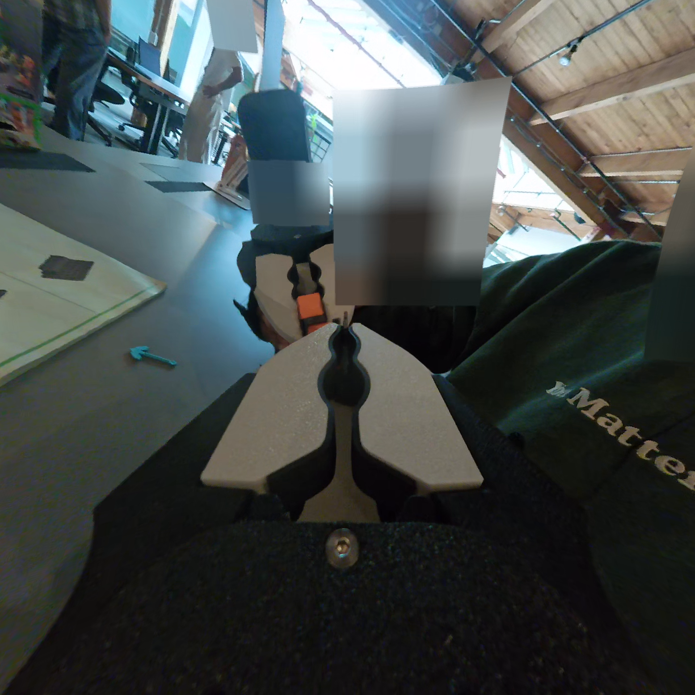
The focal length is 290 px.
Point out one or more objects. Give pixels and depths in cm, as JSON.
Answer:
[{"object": "white instruction sheet", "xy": [56, 300], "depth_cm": 23.7}, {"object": "grey table", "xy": [94, 406], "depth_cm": 19.2}, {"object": "brick", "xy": [310, 306], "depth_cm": 15.8}]

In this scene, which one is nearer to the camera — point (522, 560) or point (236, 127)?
point (522, 560)

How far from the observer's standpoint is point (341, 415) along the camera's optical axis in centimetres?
33.4

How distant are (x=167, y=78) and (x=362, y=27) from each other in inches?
117.14

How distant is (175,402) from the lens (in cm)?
22.8

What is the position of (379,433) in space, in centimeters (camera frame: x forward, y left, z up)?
(7.5, -0.8, -2.2)

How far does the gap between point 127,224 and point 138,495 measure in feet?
1.582

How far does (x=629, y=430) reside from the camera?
212 mm

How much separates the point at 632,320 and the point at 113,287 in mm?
487

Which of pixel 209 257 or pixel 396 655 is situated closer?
pixel 396 655

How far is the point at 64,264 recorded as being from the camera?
0.275 meters

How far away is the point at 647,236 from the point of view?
16.009ft

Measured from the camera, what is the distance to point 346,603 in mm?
43

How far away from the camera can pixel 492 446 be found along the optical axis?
72 millimetres

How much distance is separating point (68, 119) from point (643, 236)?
753.9 centimetres

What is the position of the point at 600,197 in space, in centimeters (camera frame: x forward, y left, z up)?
(473.4, -410.5, 243.0)

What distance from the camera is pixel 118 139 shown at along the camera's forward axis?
126.47 inches

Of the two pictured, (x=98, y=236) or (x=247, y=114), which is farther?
(x=98, y=236)
